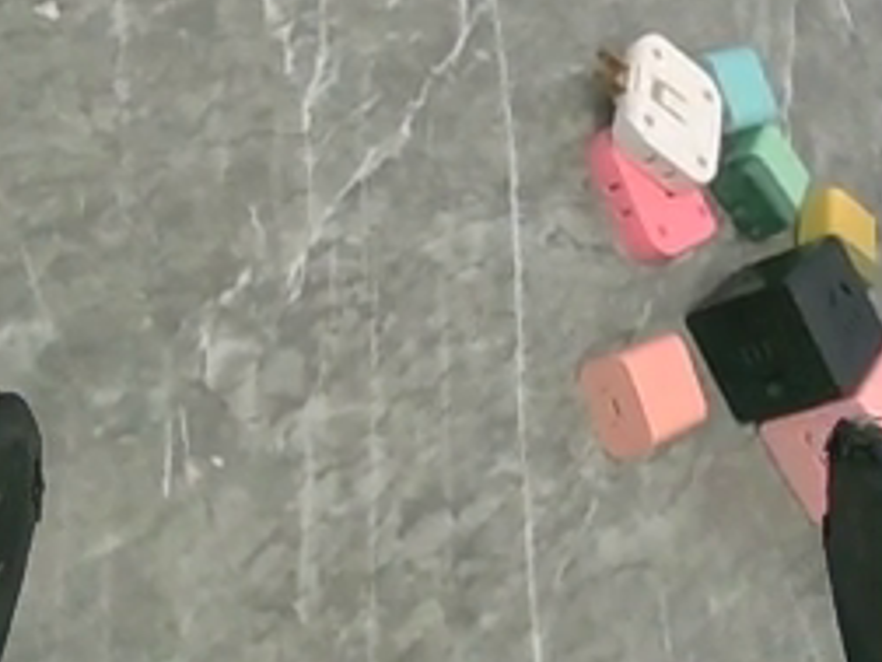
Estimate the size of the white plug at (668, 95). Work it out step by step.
Real size: about 6.9 cm
Opposite edges: (668, 43), (668, 187)
Size in the image = 187 - 43 = 144 px
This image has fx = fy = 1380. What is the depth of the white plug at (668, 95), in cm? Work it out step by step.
Distance = focal length * real size / size in the image = 1380 * 6.9 / 144 = 66.1 cm
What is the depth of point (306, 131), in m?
0.51
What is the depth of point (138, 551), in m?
0.42
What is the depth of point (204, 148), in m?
0.48
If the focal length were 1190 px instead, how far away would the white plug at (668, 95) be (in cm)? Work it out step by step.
Distance = focal length * real size / size in the image = 1190 * 6.9 / 144 = 57.0 cm
